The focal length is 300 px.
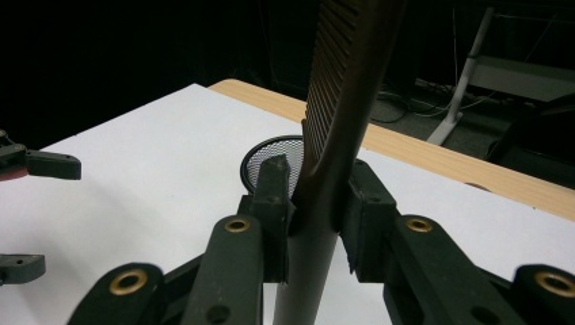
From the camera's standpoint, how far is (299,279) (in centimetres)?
10.1

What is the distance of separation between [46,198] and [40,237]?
69 mm

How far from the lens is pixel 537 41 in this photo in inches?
54.61

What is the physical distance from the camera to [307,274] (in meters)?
0.099

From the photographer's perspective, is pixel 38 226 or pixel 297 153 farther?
pixel 38 226

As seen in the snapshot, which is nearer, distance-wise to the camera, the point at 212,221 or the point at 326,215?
the point at 326,215

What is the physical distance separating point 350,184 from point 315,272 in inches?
1.38

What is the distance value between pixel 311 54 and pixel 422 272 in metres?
1.719

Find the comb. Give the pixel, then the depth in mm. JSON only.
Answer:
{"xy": [346, 87], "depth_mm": 69}

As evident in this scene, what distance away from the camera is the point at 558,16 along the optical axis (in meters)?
1.306

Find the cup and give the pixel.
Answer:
(255, 163)

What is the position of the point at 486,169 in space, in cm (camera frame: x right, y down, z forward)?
(28.1, 1.1, 41.2)

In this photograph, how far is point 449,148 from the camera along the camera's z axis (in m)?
1.478

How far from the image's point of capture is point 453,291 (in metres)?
0.051

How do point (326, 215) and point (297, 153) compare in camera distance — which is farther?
point (297, 153)

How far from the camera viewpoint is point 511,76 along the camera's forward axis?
1.317 m

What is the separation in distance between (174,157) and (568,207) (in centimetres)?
51.0

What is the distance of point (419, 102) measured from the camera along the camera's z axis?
185.3 cm

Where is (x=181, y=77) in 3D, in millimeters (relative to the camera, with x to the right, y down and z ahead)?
(-446, -355, 1239)
